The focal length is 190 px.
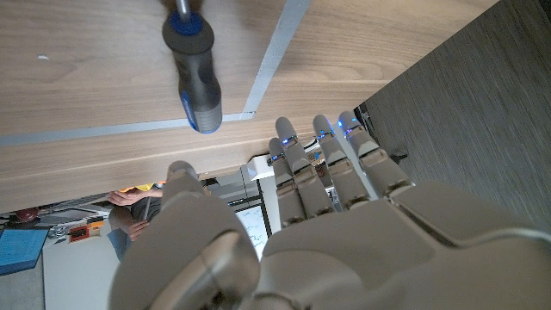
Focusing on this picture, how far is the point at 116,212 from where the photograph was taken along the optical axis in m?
0.831

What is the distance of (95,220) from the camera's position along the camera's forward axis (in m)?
0.995

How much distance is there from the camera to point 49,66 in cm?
11.1
